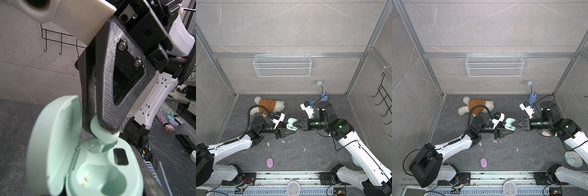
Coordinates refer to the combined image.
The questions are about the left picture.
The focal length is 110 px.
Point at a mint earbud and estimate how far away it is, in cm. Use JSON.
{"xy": [106, 137], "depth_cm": 7.2}
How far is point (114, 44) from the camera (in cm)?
8.5
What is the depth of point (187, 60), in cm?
34.4
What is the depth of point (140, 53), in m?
0.10
